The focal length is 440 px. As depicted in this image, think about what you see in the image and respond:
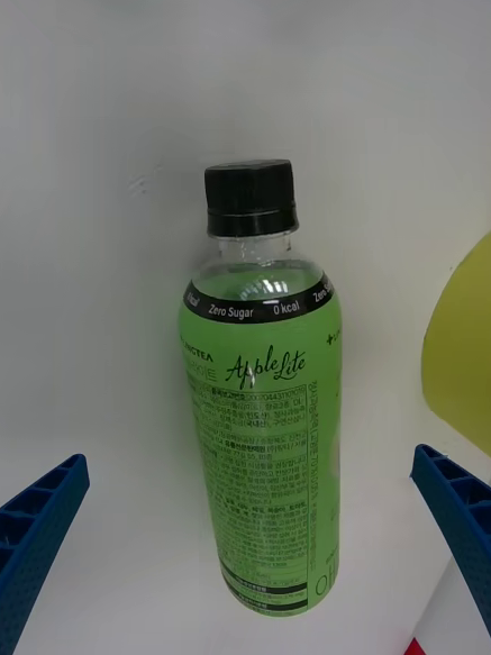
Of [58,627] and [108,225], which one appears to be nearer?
[108,225]

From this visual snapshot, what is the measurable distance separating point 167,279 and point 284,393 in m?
0.072

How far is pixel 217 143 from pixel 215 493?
0.145m

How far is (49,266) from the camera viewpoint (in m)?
0.163

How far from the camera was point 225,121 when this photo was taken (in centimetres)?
17.2

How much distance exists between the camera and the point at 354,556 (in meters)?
0.335

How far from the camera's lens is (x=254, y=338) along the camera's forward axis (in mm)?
143

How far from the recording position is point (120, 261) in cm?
17.4

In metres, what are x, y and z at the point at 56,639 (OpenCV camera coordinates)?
(-0.100, 0.166, 0.231)

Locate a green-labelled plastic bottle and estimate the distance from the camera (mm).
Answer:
(264,424), 156 mm

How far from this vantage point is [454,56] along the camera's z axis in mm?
208

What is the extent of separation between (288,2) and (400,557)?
0.397 m

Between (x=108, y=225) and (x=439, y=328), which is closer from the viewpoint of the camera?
(x=108, y=225)

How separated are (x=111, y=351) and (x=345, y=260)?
0.400 ft

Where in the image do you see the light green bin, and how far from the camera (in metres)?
[483,345], 0.238 metres

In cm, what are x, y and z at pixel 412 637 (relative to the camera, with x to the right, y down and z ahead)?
(17.5, 32.4, 44.8)

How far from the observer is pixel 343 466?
11.26 inches

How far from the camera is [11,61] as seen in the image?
13.7 centimetres
